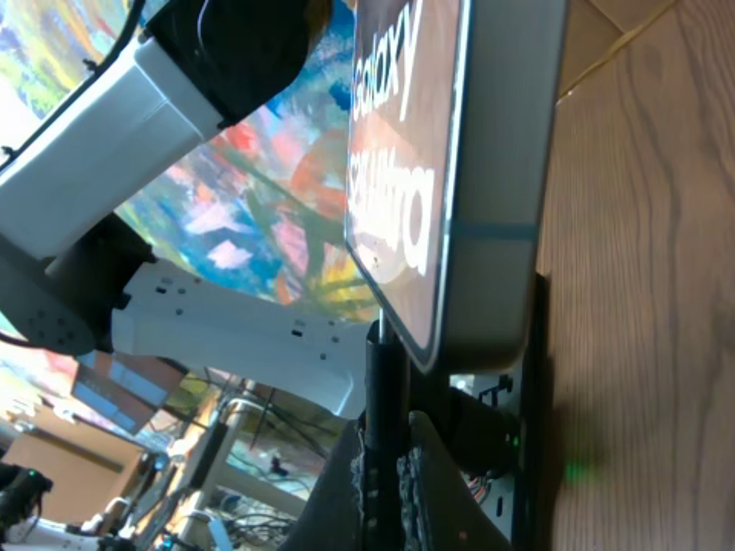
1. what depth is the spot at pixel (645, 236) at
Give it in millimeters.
roughly 452 millimeters
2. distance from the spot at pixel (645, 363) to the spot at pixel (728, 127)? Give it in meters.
roughly 0.229 meters
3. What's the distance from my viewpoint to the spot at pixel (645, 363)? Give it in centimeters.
roughly 38.2 centimeters
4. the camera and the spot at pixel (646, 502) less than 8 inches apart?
no
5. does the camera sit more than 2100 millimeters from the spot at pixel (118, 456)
yes
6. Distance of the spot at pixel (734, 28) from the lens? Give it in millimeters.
roughly 494 millimeters
